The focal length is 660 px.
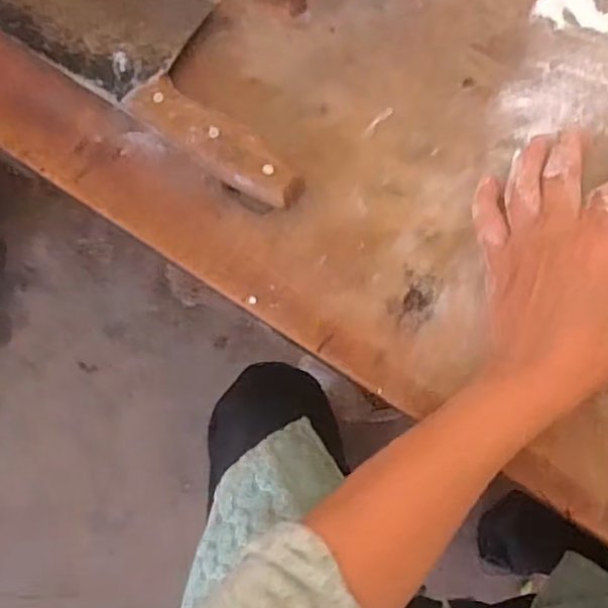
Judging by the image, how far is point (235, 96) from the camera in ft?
1.450

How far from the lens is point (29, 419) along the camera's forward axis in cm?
99.1

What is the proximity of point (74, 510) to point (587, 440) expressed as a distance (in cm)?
82.2

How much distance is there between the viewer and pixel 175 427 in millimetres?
1032

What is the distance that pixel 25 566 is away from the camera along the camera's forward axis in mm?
950

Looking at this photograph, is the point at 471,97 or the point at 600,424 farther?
the point at 471,97

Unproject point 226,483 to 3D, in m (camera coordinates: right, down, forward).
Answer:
(-0.066, 0.157, 0.549)

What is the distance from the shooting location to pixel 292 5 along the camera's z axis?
457 millimetres

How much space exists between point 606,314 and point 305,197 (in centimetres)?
18.8

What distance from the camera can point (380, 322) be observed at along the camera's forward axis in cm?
40.6

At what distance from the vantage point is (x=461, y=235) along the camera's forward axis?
1.361 feet

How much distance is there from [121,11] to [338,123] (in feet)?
0.505

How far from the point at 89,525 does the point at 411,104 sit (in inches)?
31.95

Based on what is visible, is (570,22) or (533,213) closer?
(533,213)

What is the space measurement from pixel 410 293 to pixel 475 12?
0.598ft

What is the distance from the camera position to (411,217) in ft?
1.376

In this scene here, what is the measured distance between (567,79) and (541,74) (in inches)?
0.60

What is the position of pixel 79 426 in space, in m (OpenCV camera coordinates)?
(-0.342, 0.193, 0.994)

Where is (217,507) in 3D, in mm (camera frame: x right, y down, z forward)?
(-73, 176, 543)

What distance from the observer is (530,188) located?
38.3cm
